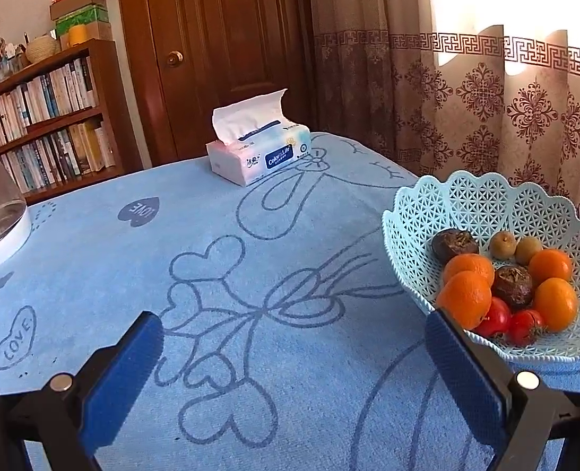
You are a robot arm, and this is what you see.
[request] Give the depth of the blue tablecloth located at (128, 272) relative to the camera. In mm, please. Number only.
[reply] 297
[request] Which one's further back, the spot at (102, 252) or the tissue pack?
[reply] tissue pack
